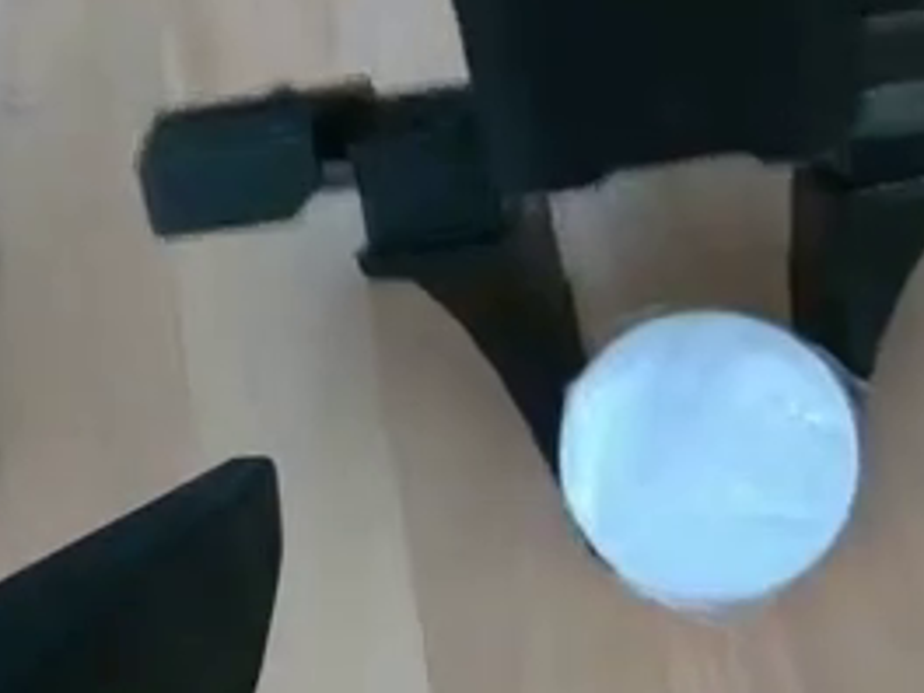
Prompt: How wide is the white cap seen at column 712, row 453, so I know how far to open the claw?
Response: About 4.6 cm, judging by the image.

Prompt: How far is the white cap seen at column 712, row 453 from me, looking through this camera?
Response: Around 17.4 cm.

